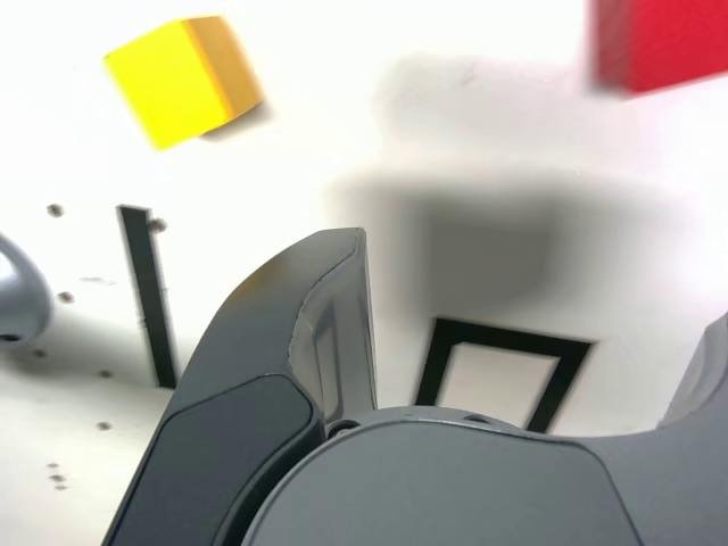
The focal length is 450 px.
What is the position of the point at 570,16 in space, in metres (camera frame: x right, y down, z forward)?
(0.085, -0.105, 0.179)

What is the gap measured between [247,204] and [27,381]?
26.3cm

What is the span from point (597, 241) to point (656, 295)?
1.96 inches

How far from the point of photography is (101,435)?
377 millimetres

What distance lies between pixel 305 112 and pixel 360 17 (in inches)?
1.88

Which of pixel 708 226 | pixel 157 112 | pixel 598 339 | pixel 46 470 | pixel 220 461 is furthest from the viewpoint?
pixel 46 470

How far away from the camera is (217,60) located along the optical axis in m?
0.177

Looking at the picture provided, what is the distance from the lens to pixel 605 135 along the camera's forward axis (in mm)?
201

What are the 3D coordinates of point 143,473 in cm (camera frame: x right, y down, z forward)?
(-3.1, 2.9, 6.3)

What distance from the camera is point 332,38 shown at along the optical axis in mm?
194

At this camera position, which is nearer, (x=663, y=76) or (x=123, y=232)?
(x=663, y=76)

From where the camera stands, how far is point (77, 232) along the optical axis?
0.268 m

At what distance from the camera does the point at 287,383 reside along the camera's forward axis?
0.239 feet

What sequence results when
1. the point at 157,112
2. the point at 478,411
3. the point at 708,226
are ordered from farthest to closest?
the point at 478,411 → the point at 708,226 → the point at 157,112

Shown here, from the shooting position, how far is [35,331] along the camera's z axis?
30.5cm

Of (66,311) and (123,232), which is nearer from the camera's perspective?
(123,232)

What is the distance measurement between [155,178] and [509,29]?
0.625ft

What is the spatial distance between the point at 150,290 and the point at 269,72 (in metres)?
0.160

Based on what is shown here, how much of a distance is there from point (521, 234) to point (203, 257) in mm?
182

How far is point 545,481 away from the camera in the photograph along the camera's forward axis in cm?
5.2

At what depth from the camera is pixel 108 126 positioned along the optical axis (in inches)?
9.04

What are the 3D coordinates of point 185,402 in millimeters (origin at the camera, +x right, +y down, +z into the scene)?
(-29, 21, 73)

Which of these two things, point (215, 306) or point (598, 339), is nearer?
point (598, 339)
